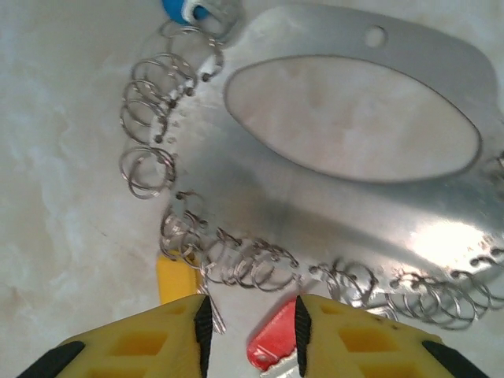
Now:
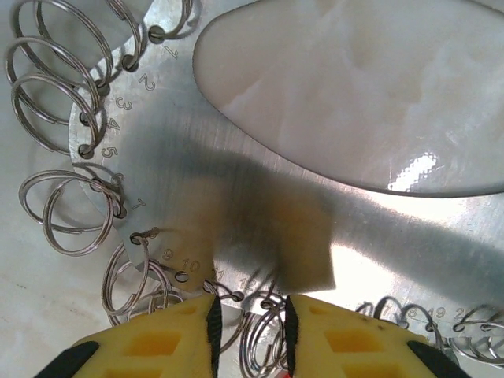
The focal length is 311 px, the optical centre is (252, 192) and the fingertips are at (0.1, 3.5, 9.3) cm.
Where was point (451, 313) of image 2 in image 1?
[389, 271]
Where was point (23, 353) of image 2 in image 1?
[97, 284]
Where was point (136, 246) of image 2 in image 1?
[179, 201]
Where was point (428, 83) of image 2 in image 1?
[356, 118]
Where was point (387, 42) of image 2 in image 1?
[330, 94]
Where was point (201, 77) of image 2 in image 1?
[228, 101]
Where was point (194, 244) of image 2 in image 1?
[214, 203]
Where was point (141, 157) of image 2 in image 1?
[189, 145]
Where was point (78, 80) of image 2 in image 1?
[159, 101]
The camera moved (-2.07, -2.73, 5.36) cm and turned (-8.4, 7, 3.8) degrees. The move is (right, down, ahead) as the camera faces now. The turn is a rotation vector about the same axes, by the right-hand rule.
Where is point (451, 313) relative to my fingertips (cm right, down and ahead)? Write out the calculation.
In image 1: (389, 271)
Lens distortion: small
Without the rotation = (389, 271) rotated by (8.4, -7, -3.8) degrees = (346, 214)
Shift in x = 346 - 451 = -105 px
Pixels from centre = 346 - 252 = 94 px
Depth = (focal length * move right - pixels from centre * move ahead) / shift = (311 * (-2.07) - 94 * 5.36) / (-105) = (-643.77 - 503.84) / (-105) = -1147.61 / (-105) = 10.9 cm
Right of the camera ~ 7.1 cm
Down from the camera ~ 4.3 cm
From the fingertips = (right, down, depth) - fingertips = (7.1, 4.3, 10.9) - (0.1, 3.5, 9.3) = (7.0, 0.8, 1.6) cm
Between the fingers? no
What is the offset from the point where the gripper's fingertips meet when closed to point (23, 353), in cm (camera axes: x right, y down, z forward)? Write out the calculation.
In image 1: (97, 284)
Lens distortion: small
Without the rotation = (97, 284) rotated by (8.4, -7, -3.8) degrees = (58, 252)
Shift in y = 252 - 353 = -101 px
Pixels from centre = 252 - 192 = 60 px
Depth = (focal length * move down - pixels from centre * move ahead) / shift = (311 * (-2.73) - 60 * 5.36) / (-101) = (-849.03 - 321.6) / (-101) = -1170.63 / (-101) = 11.6 cm
Right of the camera ~ -8.7 cm
Down from the camera ~ 6.1 cm
From the fingertips = (right, down, depth) - fingertips = (-8.7, 6.1, 11.6) - (0.1, 3.5, 9.3) = (-8.8, 2.6, 2.3) cm
Between the fingers? no
